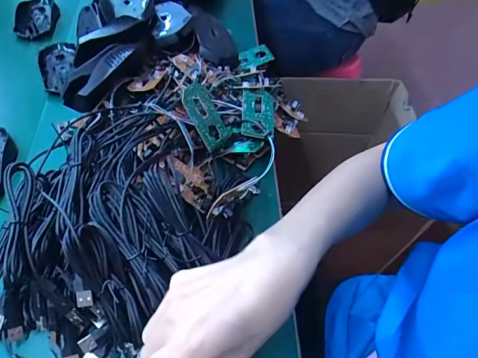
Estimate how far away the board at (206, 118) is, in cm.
38.5
